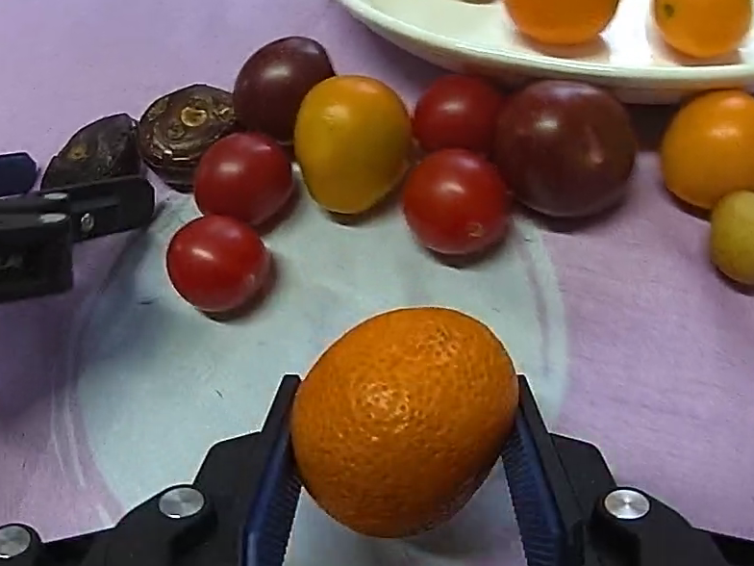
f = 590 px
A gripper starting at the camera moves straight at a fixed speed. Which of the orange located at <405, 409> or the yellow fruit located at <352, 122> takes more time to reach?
the yellow fruit

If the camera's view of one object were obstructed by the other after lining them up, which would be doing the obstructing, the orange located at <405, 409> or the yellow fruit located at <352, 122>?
the orange

